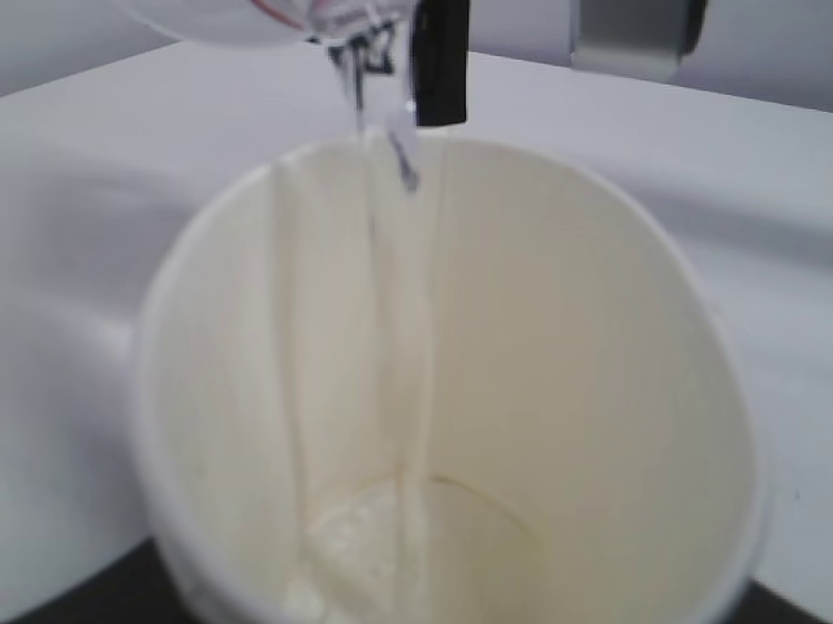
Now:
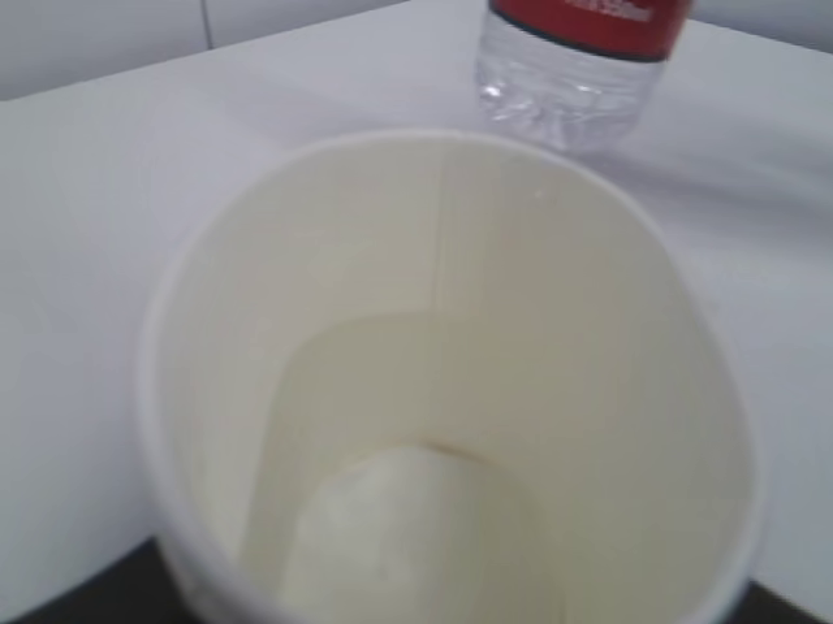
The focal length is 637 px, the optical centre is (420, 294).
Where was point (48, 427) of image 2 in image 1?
out of view
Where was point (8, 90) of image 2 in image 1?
out of view
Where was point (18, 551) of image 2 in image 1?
out of view
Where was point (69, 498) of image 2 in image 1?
out of view
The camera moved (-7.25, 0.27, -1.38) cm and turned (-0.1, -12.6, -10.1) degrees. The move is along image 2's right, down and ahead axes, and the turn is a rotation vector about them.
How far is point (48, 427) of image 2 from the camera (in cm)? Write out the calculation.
Match in image 1: out of view, so can't triangulate
Depth by eye ≈ 18.7 cm
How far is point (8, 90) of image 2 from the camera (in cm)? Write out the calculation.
Match in image 1: out of view, so can't triangulate
Depth by eye ≈ 36.4 cm
